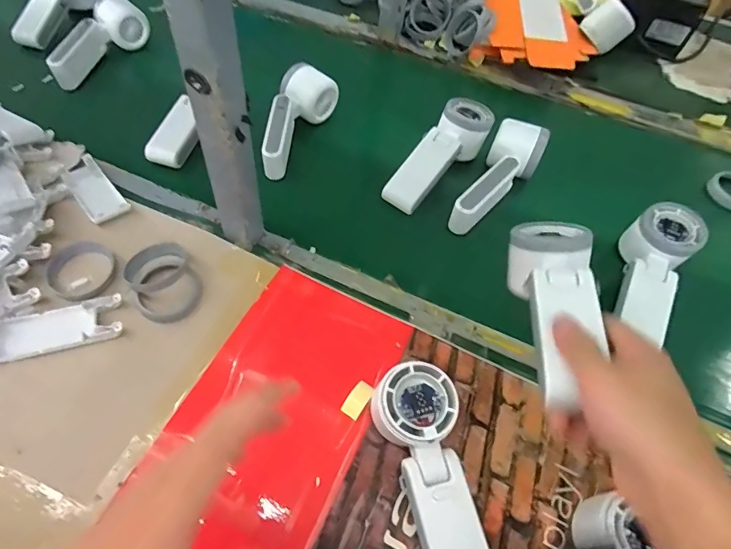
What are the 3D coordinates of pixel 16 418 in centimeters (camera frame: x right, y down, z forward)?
(-27.9, 11.5, 33.5)

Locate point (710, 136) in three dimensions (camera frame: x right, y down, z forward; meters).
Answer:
(0.455, -0.182, 0.630)

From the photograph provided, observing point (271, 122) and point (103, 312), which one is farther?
point (271, 122)

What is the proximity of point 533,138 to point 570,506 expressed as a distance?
370 millimetres

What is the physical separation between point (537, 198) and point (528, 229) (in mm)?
409

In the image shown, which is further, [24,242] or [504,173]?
[504,173]

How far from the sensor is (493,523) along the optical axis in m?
0.34

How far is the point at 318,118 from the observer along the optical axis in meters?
0.56

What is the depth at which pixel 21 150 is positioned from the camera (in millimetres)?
472

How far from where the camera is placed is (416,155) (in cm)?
51.2

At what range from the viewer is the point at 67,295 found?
0.39 meters

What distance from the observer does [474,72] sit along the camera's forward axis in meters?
0.68

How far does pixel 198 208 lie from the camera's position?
471 millimetres

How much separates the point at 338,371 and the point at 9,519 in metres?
0.27

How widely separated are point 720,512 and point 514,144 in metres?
0.40

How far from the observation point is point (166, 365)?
1.263ft

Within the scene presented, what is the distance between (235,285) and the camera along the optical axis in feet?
1.36

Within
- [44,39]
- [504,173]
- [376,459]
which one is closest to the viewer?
[376,459]

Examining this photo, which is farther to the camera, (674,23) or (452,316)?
(674,23)

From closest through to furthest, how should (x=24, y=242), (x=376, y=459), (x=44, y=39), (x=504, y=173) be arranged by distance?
(x=376, y=459) < (x=24, y=242) < (x=504, y=173) < (x=44, y=39)

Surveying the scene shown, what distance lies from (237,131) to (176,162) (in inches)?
8.19

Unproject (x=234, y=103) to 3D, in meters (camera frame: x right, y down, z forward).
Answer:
(-0.096, -0.123, 0.317)

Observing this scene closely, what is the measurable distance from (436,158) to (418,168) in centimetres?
2.3
